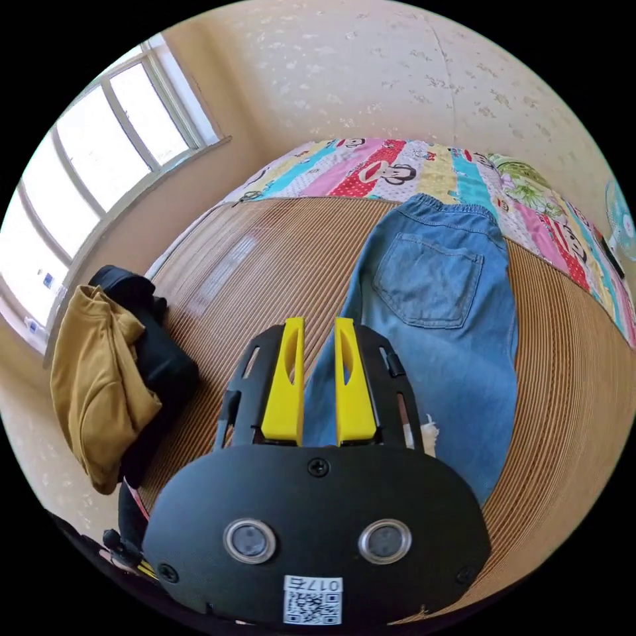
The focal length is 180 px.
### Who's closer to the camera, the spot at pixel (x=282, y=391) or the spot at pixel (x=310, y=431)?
the spot at pixel (x=282, y=391)

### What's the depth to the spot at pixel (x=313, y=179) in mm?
497 mm

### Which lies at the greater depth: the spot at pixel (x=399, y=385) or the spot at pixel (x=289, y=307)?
the spot at pixel (x=289, y=307)

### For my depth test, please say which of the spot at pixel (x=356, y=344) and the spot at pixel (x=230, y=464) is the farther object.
the spot at pixel (x=356, y=344)

